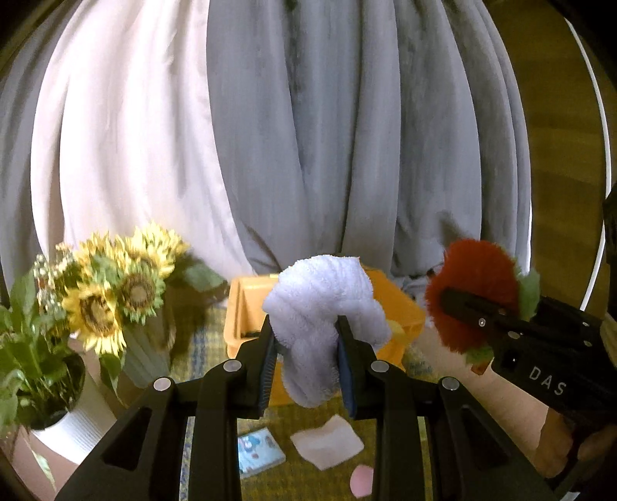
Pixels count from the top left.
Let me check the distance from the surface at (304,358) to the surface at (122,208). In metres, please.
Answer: 0.435 m
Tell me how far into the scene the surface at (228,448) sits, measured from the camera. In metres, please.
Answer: 0.042 m
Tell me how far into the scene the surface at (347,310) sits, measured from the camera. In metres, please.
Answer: 0.117 m
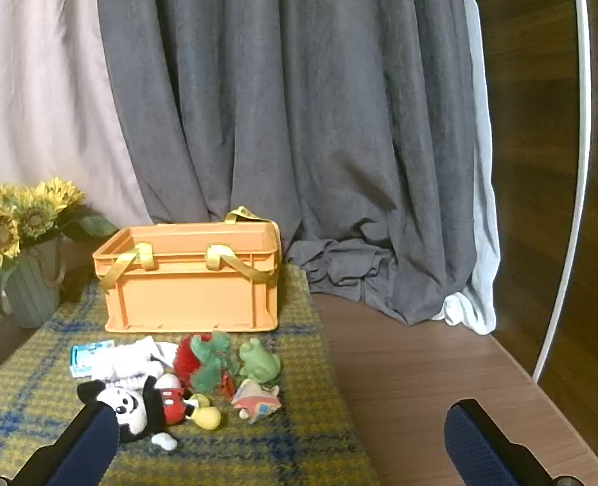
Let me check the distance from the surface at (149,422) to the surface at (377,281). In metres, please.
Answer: 0.519 m
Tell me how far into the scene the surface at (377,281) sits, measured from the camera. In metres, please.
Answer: 0.768 m
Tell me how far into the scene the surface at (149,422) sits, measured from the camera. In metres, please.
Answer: 0.375 m
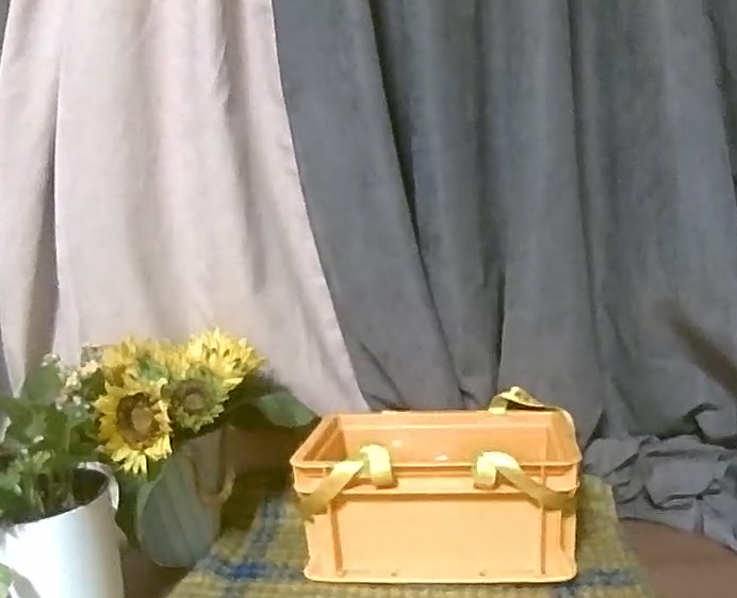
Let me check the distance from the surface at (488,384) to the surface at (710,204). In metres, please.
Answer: 0.351 m
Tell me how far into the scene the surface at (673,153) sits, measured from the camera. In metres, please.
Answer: 0.652 m
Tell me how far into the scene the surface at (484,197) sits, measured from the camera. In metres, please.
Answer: 0.778 m
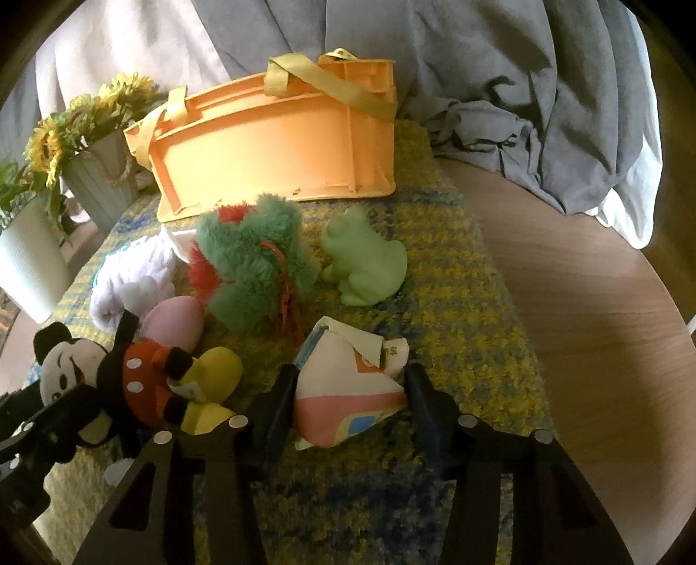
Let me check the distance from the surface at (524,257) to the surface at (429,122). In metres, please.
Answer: 0.297 m
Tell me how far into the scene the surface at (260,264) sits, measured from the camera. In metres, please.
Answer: 0.135 m
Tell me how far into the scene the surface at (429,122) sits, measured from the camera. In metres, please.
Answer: 0.355 m
